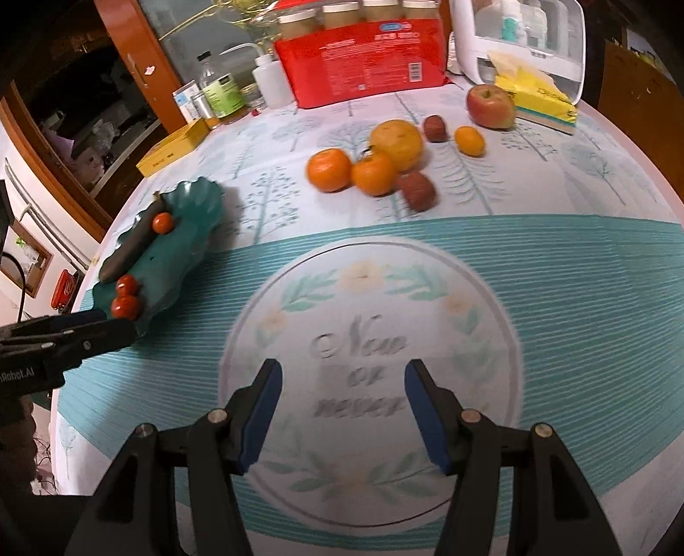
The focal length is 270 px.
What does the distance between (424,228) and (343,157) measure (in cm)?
9.9

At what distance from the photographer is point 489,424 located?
0.065 metres

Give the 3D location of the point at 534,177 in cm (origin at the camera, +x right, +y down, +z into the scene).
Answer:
(19.7, -10.8, 20.4)

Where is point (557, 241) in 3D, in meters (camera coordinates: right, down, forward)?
(0.176, -0.034, 0.162)

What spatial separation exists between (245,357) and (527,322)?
7.61 inches

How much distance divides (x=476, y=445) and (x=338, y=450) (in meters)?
0.095

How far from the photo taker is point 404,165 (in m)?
0.220

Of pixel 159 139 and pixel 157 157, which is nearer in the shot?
pixel 157 157

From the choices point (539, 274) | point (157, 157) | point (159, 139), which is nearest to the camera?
point (539, 274)

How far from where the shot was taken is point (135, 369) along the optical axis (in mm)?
190

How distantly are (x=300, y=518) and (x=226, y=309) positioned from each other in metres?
0.164

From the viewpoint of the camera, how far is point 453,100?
12.92 inches

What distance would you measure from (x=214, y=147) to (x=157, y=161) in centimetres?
19.1

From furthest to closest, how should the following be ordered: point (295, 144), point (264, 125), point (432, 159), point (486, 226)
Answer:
point (264, 125) > point (295, 144) > point (432, 159) > point (486, 226)

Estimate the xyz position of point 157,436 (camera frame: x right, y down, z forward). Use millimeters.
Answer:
(-61, 50, 59)

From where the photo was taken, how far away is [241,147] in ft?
1.240

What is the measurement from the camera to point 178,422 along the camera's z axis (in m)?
0.154

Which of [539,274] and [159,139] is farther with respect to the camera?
[159,139]

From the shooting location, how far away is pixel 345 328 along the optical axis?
0.550 ft

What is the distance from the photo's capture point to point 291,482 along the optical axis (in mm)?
119

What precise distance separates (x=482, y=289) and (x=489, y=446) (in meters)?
0.122

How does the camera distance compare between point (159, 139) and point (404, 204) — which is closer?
point (404, 204)

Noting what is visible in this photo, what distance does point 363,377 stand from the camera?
0.148 metres
